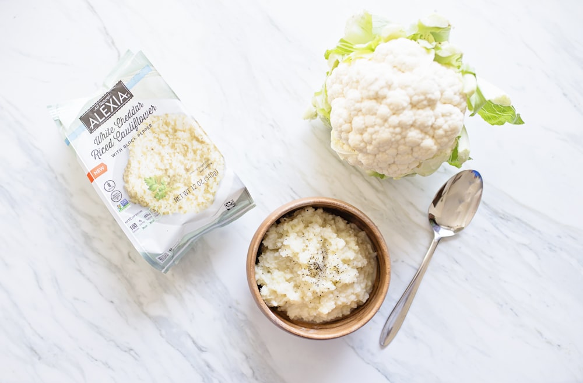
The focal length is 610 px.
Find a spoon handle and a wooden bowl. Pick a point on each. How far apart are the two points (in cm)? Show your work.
Spoon handle: at (407, 298), depth ≈ 63.4 cm
Wooden bowl: at (354, 315), depth ≈ 60.5 cm
Difference across the image ≈ 5.9 cm
Depth difference = 63.4 - 60.5 = 2.9 cm
Straight-line distance = √(difference across the image² + depth difference²) = √(5.9² + 2.9²) = 6.6 cm
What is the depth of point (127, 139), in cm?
57.3
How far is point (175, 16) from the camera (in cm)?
62.8
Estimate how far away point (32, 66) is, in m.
0.623
